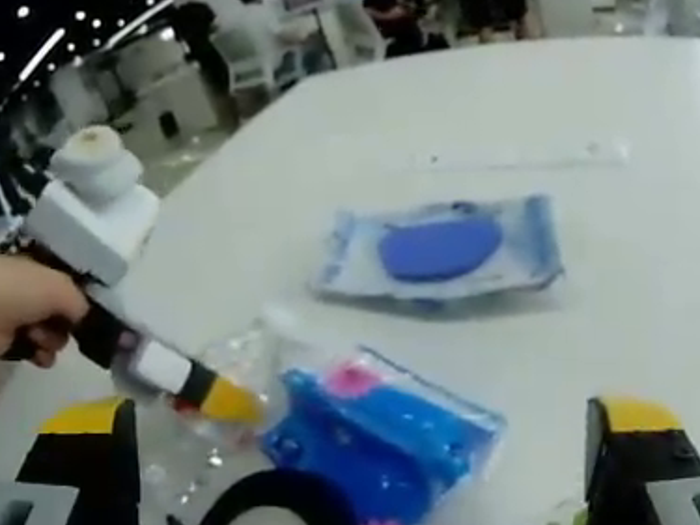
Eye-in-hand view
Q: Can you tell how far the spot at (243, 256) is from the camera, in centimetres? A rough figure will do. Tell me briefly.
A: It's 44 cm away.
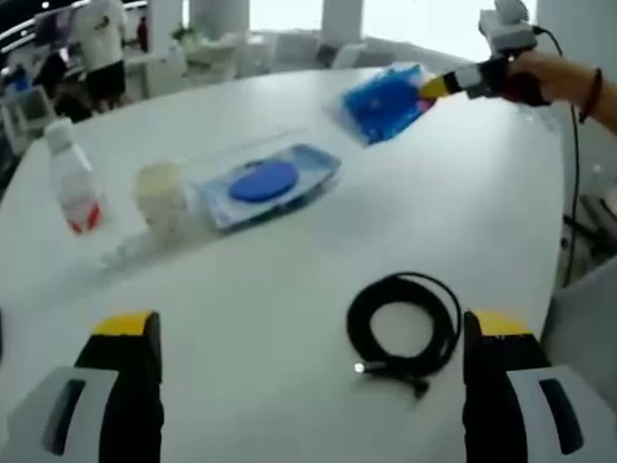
Q: Can you tell how far the spot at (267, 150) is from the camera, in centimetres? A rough figure will do. Tell me briefly.
A: It's 49 cm away.
